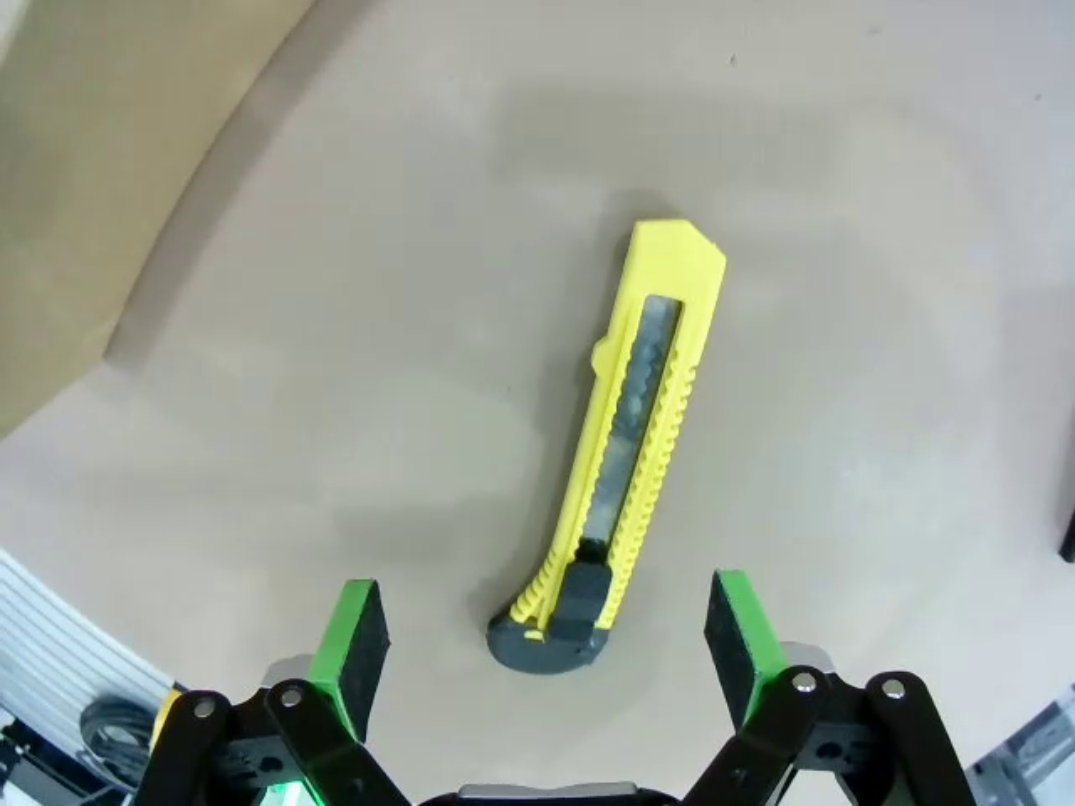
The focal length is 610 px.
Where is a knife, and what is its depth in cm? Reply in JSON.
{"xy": [634, 450], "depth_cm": 15.7}
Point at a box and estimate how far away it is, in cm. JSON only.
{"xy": [76, 187], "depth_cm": 8.2}
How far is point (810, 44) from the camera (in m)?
0.112
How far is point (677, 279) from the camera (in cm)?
13.3
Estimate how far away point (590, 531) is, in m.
0.169
